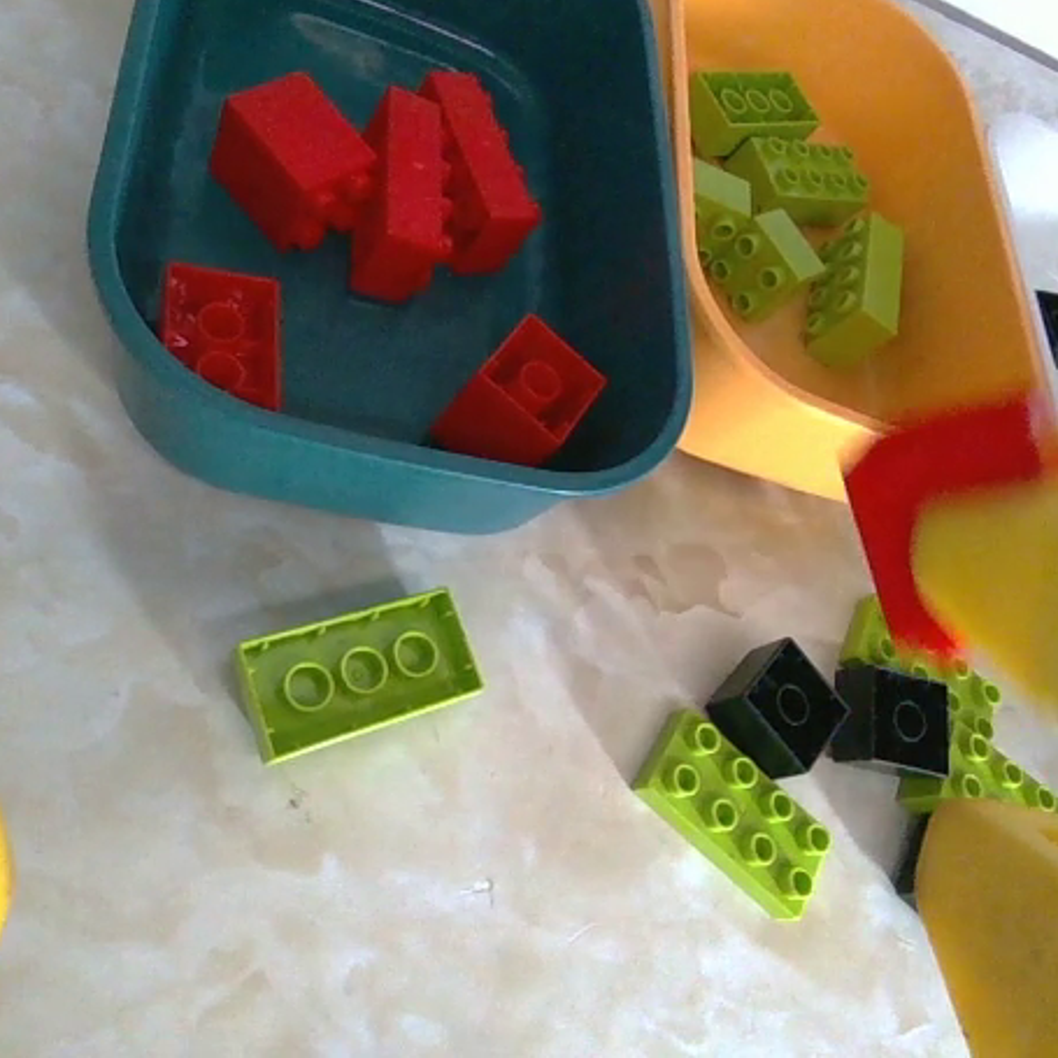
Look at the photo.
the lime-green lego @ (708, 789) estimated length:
7cm
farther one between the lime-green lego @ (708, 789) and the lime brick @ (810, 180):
The lime brick
